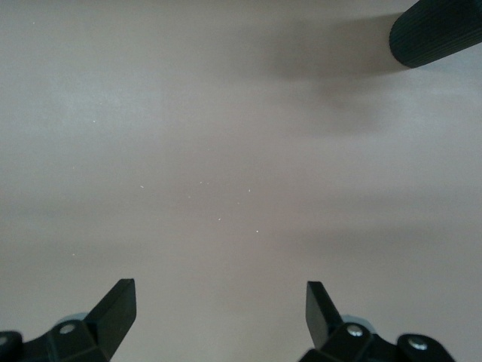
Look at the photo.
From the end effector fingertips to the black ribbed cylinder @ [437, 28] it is 0.433m.
